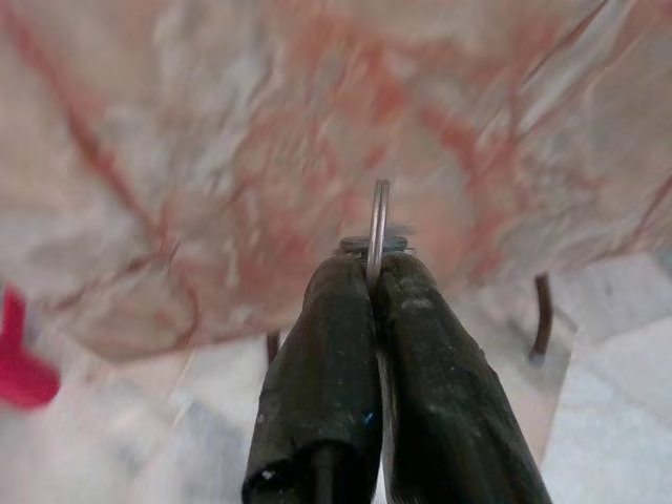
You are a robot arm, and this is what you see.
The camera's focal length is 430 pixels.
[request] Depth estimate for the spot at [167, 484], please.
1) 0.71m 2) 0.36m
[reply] 1) 0.71m
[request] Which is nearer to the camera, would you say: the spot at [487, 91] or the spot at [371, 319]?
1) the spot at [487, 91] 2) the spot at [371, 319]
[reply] 2) the spot at [371, 319]
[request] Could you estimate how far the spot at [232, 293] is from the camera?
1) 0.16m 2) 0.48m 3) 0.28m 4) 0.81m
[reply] 2) 0.48m
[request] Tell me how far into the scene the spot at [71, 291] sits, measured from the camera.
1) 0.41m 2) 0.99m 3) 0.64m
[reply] 1) 0.41m
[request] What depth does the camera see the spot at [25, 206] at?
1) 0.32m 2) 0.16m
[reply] 1) 0.32m
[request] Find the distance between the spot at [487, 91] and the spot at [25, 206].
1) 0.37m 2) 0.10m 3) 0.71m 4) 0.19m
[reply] 1) 0.37m
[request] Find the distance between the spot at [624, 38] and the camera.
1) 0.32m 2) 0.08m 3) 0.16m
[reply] 1) 0.32m
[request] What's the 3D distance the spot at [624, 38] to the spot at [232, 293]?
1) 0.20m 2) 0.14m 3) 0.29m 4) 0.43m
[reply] 4) 0.43m
